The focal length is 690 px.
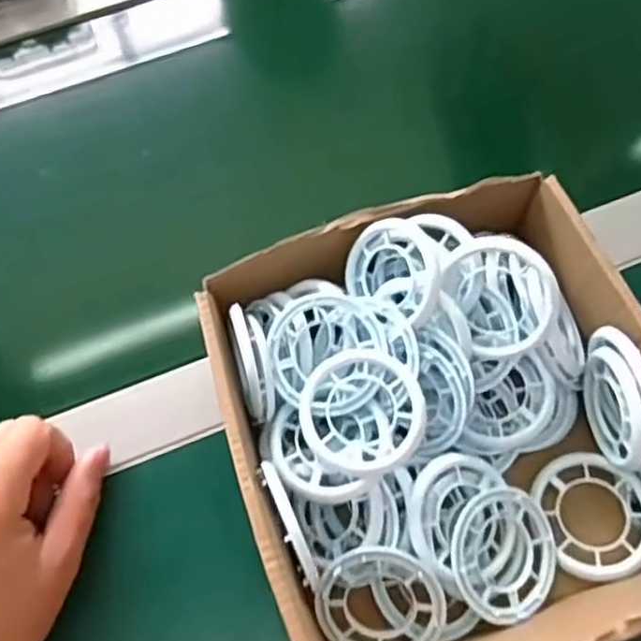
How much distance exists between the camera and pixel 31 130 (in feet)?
2.064

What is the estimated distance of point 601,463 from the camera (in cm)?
35.9

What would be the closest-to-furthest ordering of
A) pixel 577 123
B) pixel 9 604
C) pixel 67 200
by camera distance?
pixel 9 604 → pixel 67 200 → pixel 577 123

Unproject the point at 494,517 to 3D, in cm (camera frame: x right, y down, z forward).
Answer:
(8.1, 9.1, 34.5)

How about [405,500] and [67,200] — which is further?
[67,200]

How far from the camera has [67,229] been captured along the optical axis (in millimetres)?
677

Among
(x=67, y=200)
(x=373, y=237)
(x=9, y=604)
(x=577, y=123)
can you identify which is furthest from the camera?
(x=577, y=123)

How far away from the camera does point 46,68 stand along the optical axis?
0.573 m

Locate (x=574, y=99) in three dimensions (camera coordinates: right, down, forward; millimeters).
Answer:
(360, -318, 987)

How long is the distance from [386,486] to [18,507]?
0.553 ft

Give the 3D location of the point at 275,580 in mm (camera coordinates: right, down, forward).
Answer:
(-19, 102, 287)

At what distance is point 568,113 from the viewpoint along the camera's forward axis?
3.282 feet

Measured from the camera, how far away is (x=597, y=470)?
0.366 m

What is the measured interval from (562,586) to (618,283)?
0.475 feet

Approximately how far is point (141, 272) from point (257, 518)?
0.488 m

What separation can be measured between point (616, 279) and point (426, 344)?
0.309ft

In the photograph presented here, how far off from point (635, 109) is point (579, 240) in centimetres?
72.3

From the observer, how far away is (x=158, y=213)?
0.737 metres

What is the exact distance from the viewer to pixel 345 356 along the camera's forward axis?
337 mm

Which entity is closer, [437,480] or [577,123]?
[437,480]

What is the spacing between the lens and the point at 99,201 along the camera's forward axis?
27.27 inches

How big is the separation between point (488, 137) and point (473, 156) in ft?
0.124
